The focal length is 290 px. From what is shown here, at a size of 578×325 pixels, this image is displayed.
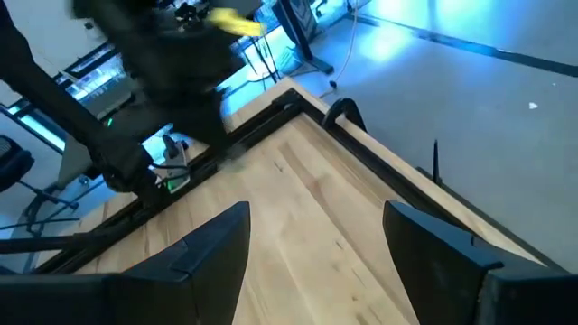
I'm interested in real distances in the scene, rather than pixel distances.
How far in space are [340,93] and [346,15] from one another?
129.7 centimetres

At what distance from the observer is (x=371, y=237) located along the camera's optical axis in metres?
0.381

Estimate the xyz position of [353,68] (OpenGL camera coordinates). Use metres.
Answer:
(0.457, 0.749, -2.302)

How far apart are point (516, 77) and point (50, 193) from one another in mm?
3837

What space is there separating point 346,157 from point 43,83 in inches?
18.72

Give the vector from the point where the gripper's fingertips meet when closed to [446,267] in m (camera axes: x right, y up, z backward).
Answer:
(0.026, -0.007, 0.039)

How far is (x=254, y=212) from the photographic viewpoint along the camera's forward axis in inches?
19.84

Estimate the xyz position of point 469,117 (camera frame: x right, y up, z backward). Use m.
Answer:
(0.899, 0.237, -1.510)

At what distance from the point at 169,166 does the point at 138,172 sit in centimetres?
8.9

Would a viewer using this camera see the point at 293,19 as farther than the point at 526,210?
Yes

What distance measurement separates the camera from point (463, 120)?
1.514 m

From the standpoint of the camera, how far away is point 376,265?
1.165ft

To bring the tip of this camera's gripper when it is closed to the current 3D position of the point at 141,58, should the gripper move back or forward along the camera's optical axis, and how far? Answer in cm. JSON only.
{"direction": "forward", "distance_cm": 15.9}

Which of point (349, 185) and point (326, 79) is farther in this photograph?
point (326, 79)

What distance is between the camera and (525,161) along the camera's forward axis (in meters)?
1.237

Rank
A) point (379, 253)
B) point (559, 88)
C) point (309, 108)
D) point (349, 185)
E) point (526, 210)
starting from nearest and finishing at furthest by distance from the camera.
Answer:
point (379, 253), point (349, 185), point (309, 108), point (526, 210), point (559, 88)

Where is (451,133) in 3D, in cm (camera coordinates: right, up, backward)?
(79.6, 15.6, -149.6)

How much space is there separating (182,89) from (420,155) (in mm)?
1411

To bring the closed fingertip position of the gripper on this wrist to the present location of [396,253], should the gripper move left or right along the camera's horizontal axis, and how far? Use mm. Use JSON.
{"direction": "right", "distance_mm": 22}

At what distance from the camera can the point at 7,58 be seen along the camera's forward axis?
395mm

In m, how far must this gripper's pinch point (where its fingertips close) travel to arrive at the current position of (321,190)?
0.363

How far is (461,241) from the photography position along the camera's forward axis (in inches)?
2.89

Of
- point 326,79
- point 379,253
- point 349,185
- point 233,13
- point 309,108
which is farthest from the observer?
point 326,79

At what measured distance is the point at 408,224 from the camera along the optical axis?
0.287 ft

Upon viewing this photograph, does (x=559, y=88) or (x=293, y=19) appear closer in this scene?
(x=559, y=88)

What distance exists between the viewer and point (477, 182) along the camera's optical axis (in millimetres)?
1265

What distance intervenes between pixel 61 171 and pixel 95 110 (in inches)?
13.52
